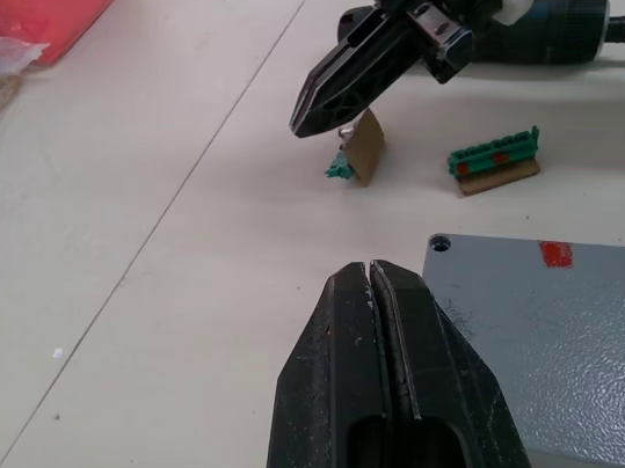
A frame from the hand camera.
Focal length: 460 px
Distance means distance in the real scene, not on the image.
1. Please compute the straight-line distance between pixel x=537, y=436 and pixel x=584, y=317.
About 4.1cm, straight-line.
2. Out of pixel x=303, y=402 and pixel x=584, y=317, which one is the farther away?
Pixel x=584, y=317 is deeper.
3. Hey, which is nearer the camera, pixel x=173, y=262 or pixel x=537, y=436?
Pixel x=537, y=436 is closest.
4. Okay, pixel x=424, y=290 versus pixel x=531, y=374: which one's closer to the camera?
Pixel x=424, y=290, I think.
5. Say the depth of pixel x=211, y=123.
It's about 34.5cm away.
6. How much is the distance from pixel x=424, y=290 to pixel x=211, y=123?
About 29.9cm.
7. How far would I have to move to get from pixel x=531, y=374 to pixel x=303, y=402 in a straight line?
Best guess: 9.6cm.
